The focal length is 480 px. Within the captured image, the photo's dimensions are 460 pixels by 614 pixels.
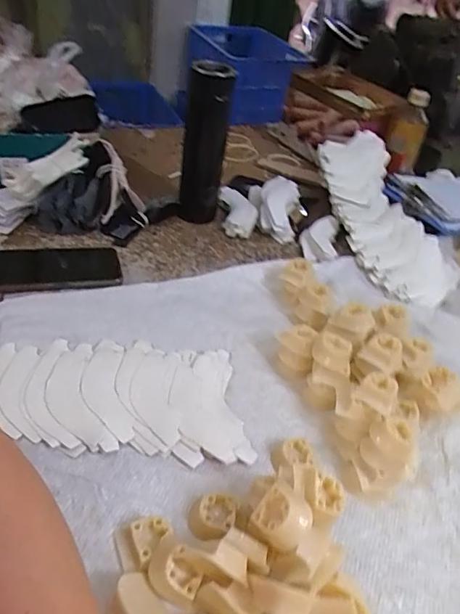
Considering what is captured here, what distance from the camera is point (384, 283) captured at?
2.240ft

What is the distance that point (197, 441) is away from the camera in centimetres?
43.5

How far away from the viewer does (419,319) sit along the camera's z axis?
0.635 metres

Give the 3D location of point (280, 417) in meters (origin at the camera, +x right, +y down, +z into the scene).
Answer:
(0.052, 0.113, 0.486)

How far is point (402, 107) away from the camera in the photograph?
884 mm

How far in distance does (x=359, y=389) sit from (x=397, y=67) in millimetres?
801

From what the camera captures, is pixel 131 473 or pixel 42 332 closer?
pixel 131 473

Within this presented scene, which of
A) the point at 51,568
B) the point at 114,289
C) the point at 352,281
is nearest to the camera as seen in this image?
the point at 51,568

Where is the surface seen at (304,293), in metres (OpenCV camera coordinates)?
(0.091, -0.017, 0.585)

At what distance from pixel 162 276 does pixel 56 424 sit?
0.262 metres

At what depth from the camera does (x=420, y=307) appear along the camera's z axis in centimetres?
63.8

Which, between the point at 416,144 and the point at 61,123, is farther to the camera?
the point at 416,144

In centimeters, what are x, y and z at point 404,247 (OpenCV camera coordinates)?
(26.0, -8.9, 70.8)

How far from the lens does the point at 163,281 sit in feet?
2.030

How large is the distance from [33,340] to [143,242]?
239 mm

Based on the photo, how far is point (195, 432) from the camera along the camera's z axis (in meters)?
0.441

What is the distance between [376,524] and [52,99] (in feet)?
2.312

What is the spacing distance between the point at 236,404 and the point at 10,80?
0.615m

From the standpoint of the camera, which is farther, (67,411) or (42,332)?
(42,332)

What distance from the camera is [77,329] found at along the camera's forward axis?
0.533 meters

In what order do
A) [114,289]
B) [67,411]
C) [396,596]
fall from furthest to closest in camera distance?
1. [114,289]
2. [67,411]
3. [396,596]

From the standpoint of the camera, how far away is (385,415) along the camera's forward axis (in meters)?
0.434

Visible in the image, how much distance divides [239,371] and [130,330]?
13.2 cm
